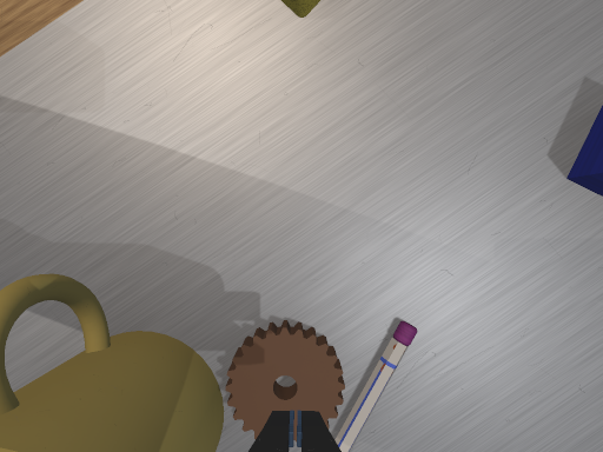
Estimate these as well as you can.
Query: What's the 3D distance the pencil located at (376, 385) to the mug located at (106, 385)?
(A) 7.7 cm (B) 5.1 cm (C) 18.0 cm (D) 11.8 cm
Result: (D) 11.8 cm
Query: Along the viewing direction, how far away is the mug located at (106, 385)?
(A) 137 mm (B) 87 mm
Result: (A) 137 mm
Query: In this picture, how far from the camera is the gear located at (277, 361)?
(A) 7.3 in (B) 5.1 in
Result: (A) 7.3 in
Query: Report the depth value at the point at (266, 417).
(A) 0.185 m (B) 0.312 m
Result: (A) 0.185 m
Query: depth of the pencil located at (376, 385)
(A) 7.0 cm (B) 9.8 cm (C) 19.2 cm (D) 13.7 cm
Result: (C) 19.2 cm
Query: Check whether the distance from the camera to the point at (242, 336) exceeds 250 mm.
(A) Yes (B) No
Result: (B) No
